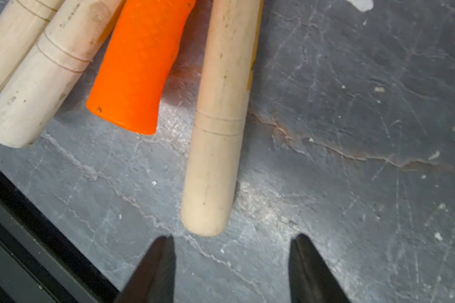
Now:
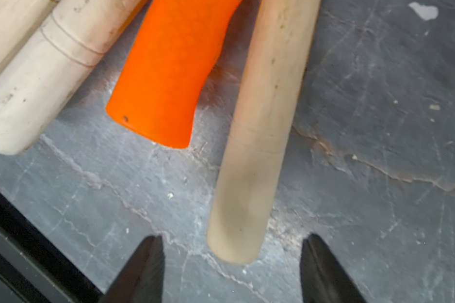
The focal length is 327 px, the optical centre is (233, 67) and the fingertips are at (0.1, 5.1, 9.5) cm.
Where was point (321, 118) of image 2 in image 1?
[278, 106]
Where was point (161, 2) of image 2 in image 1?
[125, 13]
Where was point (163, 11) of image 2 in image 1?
[126, 20]
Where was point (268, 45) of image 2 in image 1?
[216, 42]
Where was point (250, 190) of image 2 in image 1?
[210, 169]
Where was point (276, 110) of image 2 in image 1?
[227, 97]
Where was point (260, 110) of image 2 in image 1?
[213, 98]
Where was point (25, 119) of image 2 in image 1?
[26, 116]
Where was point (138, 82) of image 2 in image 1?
[109, 80]
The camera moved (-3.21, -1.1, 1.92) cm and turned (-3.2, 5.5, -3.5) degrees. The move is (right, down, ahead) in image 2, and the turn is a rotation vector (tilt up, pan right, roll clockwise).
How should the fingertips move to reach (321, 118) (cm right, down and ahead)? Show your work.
In image 1: (278, 106)
Lens distortion: small
With the camera's turn undone = (278, 106) rotated by (3.2, -5.5, 3.5) degrees = (244, 89)
Shift in x = 244 - 321 = -77 px
Pixels from centre = 244 - 233 = 11 px
Depth = (focal length × move right - pixels from centre × move ahead) / shift = (327 × (-3.21) - 11 × 1.92) / (-77) = (-1049.67 - 21.12) / (-77) = -1070.79 / (-77) = 13.9 cm
Right of the camera ≈ 3.8 cm
Down from the camera ≈ 2.0 cm
Offset = (right, down, depth) - fingertips = (3.8, 2.0, 13.9) - (0.1, 5.1, 9.5) = (3.7, -3.1, 4.4) cm
Between the fingers? no
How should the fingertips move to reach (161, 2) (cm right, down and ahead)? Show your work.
In image 1: (125, 13)
Lens distortion: small
With the camera's turn undone = (125, 13) rotated by (3.2, -5.5, 3.5) degrees = (92, -16)
Shift in x = 92 - 161 = -69 px
Pixels from centre = 92 - 233 = -141 px
Depth = (focal length × move right - pixels from centre × move ahead) / shift = (327 × (-3.21) - (-141) × 1.92) / (-69) = (-1049.67 - (-270.72)) / (-69) = -778.95 / (-69) = 11.3 cm
Right of the camera = (x - centre x) × depth / focal length = (161 - 233) × 11.3 / 327 = -2.5 cm
Down from the camera = (y - centre y) × depth / focal length = (2 - 67) × 11.3 / 327 = -2.2 cm
Offset = (right, down, depth) - fingertips = (-2.5, -2.2, 11.3) - (0.1, 5.1, 9.5) = (-2.6, -7.3, 1.8) cm
Between the fingers? no
